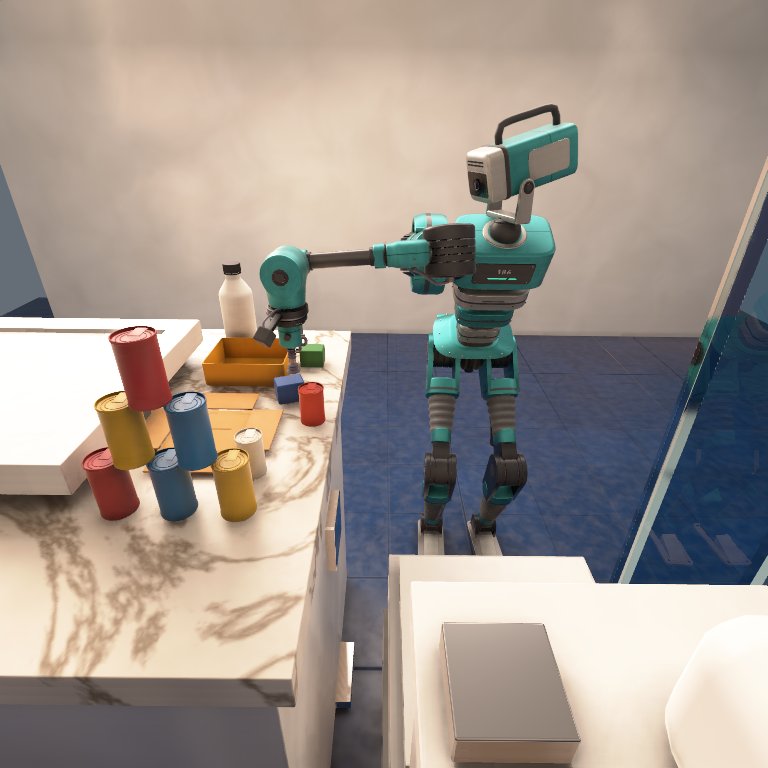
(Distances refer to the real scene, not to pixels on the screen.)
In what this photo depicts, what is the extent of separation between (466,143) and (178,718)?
3.000 meters

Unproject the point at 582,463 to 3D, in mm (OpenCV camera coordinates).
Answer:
(900, 360, 2104)

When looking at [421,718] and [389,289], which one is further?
[389,289]

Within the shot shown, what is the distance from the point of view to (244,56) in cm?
258.8

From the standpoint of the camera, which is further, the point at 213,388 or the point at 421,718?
the point at 213,388

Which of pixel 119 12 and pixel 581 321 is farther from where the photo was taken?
pixel 581 321

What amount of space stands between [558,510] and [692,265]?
7.586ft

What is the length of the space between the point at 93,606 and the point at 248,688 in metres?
0.198

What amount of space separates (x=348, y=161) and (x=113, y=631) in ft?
9.407

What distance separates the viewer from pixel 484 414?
245.3cm

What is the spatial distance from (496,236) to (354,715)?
123.9 cm

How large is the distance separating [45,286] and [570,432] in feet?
11.597

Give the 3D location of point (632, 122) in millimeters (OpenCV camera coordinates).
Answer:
(1465, -1542, 2736)

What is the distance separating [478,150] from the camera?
962 millimetres

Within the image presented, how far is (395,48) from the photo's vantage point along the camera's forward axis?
256.7 centimetres

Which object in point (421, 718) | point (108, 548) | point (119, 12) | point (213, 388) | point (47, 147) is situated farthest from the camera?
point (47, 147)

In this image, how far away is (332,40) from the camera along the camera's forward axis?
8.369ft

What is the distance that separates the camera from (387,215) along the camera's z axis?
9.824 ft

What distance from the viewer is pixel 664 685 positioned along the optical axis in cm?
34.9

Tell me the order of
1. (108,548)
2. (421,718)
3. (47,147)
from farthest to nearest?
1. (47,147)
2. (108,548)
3. (421,718)

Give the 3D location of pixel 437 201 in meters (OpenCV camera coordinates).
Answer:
(0.340, -1.161, 2.952)

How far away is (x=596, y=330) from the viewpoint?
3376 millimetres

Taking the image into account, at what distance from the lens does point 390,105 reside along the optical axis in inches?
106.25
